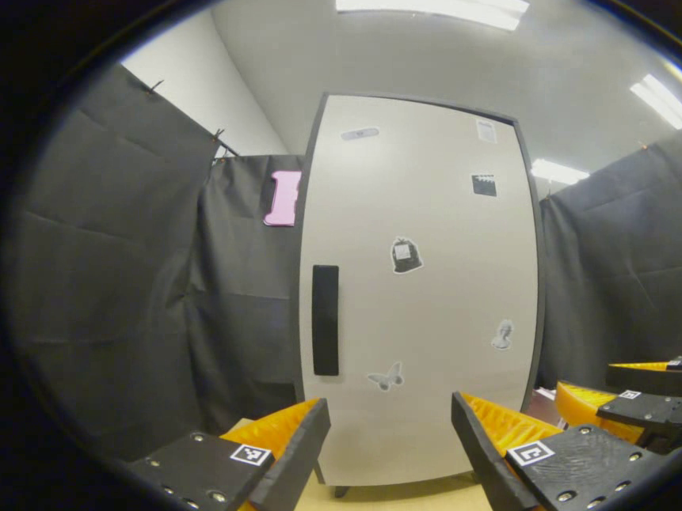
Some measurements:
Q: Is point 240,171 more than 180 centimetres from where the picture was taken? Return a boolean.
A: false
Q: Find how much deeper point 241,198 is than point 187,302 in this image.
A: ~35 centimetres
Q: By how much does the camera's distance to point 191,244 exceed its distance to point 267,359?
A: ~17 centimetres
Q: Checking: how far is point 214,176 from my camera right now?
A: ~129 centimetres
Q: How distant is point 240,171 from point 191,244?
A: ~56 centimetres
